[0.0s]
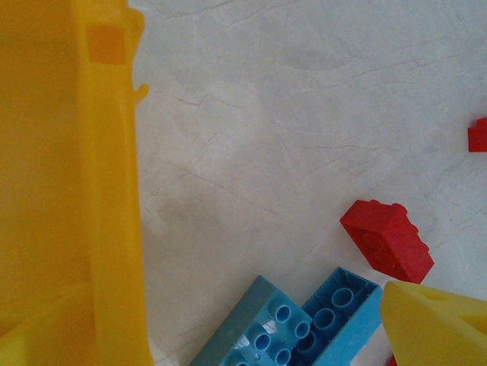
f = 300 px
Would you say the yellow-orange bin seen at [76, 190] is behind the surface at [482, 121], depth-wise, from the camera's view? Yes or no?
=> No
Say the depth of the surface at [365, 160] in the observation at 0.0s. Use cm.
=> ~18.6 centimetres
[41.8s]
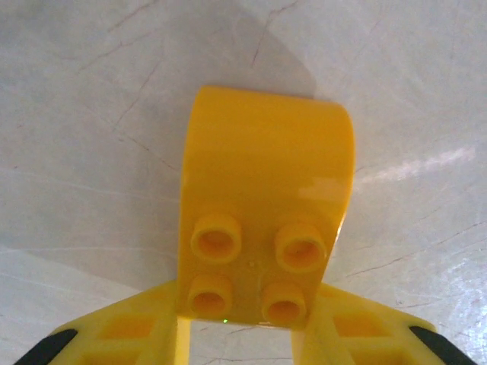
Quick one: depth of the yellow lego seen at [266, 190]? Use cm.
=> ~5.5 centimetres
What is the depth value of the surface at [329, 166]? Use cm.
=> ~5.5 centimetres
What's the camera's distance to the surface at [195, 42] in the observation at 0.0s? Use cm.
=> ~13.7 centimetres
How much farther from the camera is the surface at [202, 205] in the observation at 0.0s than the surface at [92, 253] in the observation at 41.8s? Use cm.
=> 5.9 centimetres
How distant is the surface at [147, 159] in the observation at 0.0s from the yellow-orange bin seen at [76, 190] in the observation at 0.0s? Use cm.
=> ~3.2 centimetres
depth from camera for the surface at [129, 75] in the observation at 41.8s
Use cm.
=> ~6.4 centimetres
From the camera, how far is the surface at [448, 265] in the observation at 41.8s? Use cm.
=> ~9.1 centimetres
